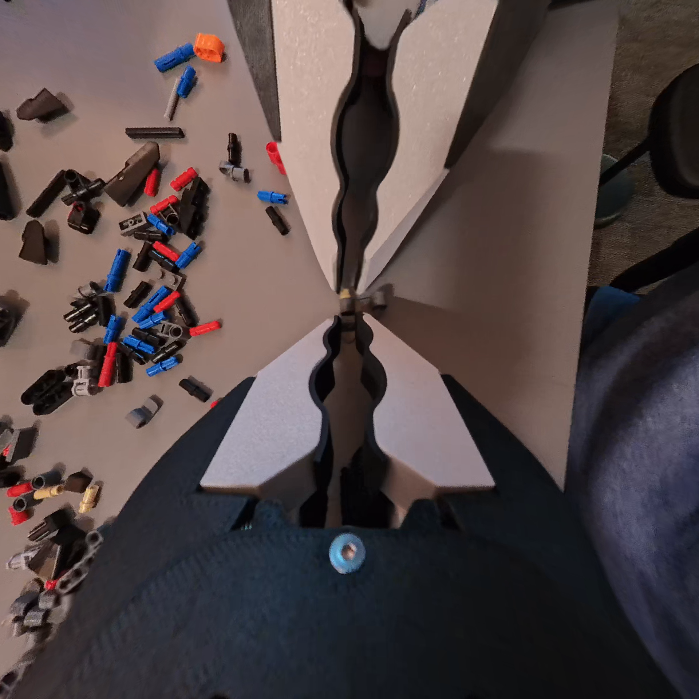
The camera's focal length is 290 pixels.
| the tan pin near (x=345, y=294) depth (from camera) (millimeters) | 151 |
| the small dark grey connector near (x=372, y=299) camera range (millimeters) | 150 |
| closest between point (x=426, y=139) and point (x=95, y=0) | point (x=426, y=139) |
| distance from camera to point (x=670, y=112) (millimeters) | 151 |
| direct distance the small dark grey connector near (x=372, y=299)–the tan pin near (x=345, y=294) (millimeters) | 14 |
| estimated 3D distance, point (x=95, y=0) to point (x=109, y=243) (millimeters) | 150 |
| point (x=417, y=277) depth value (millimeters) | 156 |
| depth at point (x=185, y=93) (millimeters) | 166 |
